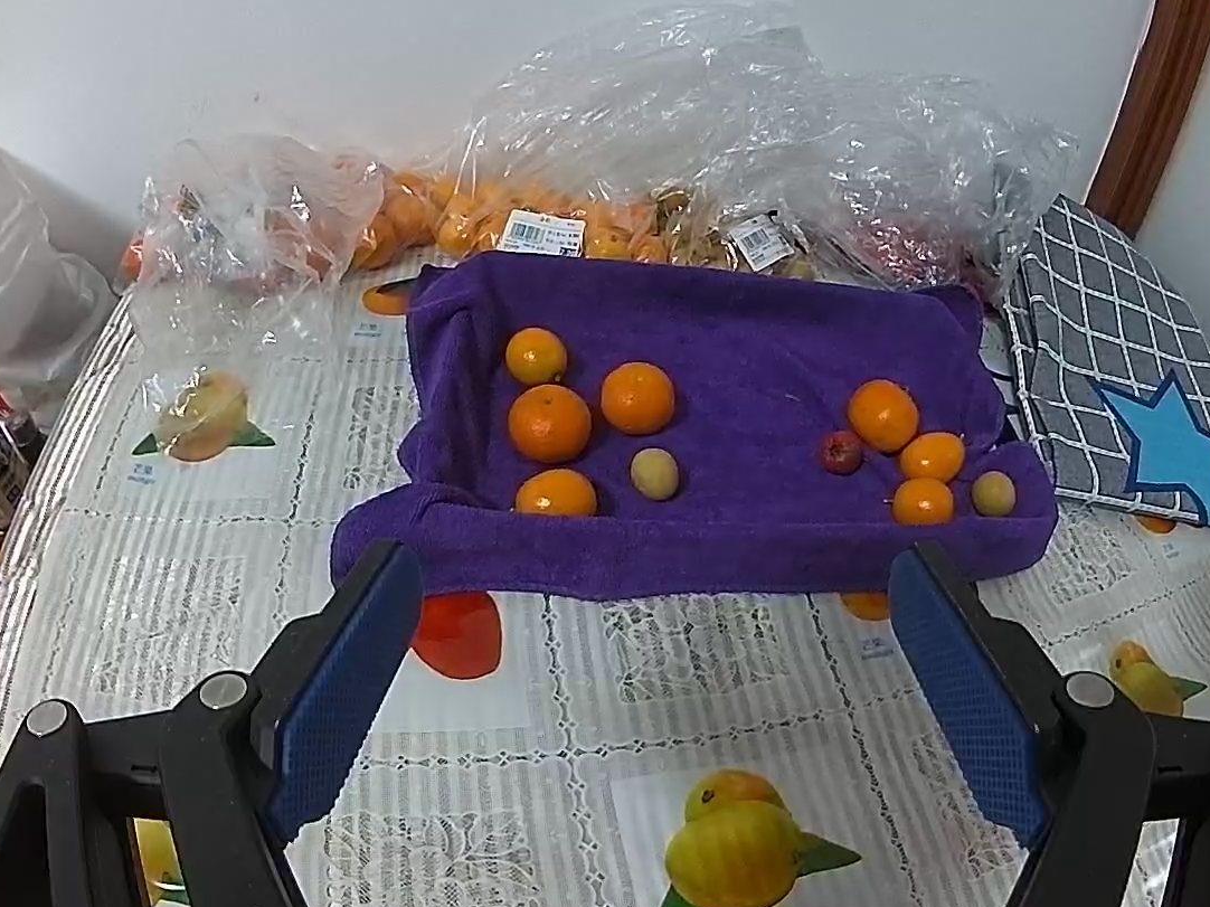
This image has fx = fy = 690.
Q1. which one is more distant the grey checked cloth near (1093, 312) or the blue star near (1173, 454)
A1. The farther one is the grey checked cloth.

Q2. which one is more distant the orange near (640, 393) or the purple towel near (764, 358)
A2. The farther one is the purple towel.

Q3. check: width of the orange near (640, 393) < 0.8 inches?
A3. No.

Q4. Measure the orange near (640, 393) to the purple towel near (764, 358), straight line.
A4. Just about 4.3 inches.

